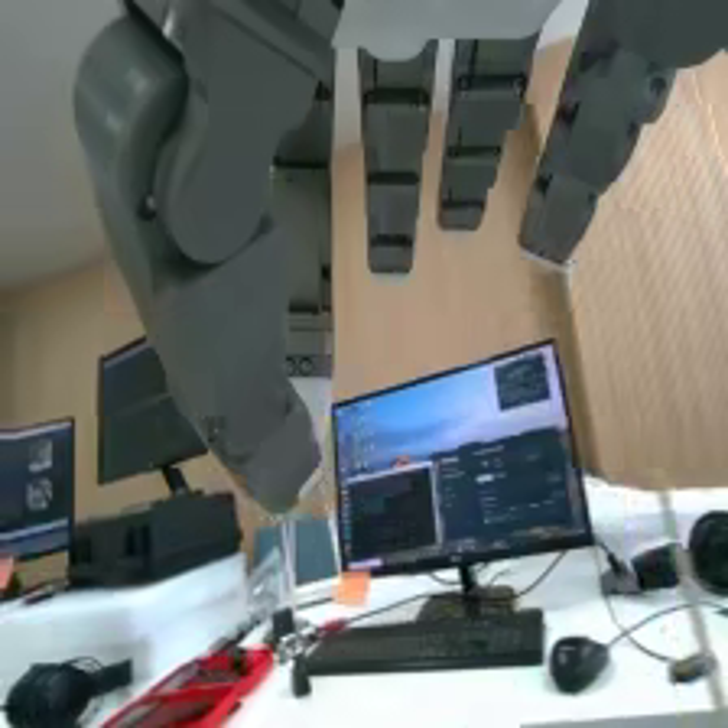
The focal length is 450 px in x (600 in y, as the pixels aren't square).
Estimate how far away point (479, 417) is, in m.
0.972
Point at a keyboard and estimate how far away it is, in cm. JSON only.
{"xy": [518, 638], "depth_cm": 72.4}
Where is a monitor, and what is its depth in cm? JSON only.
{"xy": [476, 463], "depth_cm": 95.5}
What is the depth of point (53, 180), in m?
3.106
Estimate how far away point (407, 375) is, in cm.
279.4
